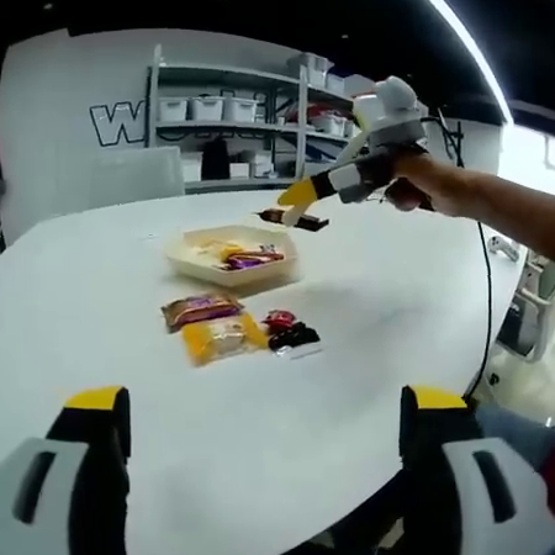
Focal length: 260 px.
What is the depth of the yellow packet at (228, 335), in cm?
25.7
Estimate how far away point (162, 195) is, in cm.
113.2
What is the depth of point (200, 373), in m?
0.212
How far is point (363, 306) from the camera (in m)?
0.318
